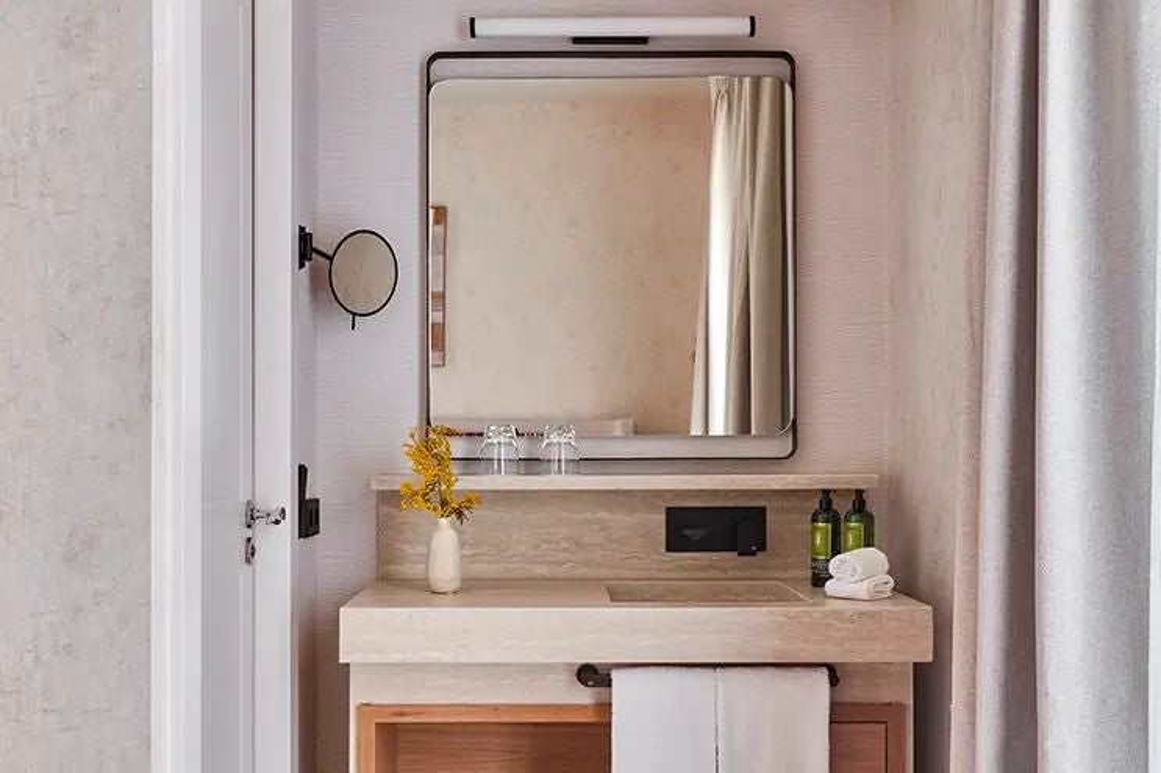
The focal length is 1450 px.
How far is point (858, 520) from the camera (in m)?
2.971
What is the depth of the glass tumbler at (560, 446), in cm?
313.5
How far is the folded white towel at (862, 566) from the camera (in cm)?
276.8
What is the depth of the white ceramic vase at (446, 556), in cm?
283.8
